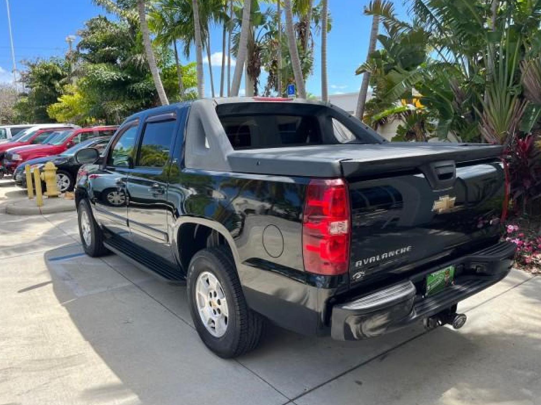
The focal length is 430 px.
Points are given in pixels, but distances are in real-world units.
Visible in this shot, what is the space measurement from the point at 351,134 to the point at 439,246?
6.20 ft

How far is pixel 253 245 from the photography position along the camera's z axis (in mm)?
2715

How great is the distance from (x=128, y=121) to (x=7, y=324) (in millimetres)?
2307

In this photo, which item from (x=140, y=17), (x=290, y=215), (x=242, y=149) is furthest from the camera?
(x=140, y=17)

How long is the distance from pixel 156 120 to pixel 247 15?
6.48m

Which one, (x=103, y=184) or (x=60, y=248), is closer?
(x=103, y=184)

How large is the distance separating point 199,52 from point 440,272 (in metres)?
10.0

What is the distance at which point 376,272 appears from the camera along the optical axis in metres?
2.52

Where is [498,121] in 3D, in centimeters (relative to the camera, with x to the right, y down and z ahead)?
(355, -126, 673)

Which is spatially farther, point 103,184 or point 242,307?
point 103,184

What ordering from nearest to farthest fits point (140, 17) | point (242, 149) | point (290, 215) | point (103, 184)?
point (290, 215) < point (242, 149) < point (103, 184) < point (140, 17)

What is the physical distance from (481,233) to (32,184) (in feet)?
36.4

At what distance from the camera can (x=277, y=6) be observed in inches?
541

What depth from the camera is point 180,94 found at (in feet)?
73.5

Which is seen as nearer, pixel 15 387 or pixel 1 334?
pixel 15 387

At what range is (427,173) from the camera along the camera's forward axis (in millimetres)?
2644

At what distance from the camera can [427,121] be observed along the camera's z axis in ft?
29.6

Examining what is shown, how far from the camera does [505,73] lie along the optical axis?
6.81 meters

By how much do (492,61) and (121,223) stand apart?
20.5 feet

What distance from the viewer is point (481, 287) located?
118 inches

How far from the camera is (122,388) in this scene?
2961 millimetres

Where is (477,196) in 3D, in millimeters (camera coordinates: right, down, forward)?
(1442, -39, 3019)

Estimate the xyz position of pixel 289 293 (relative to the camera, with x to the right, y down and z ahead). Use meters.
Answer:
(0.11, 0.53, 2.54)
